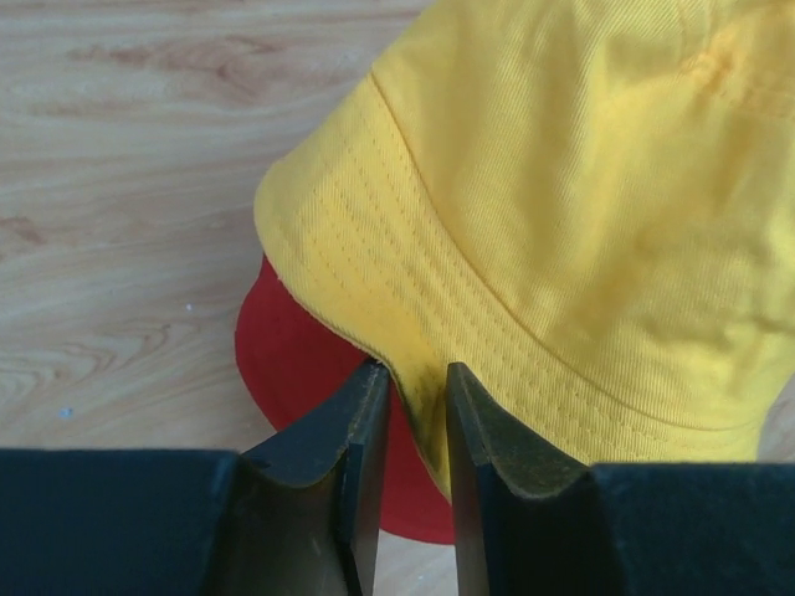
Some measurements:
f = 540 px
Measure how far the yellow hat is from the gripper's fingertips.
7.5 centimeters
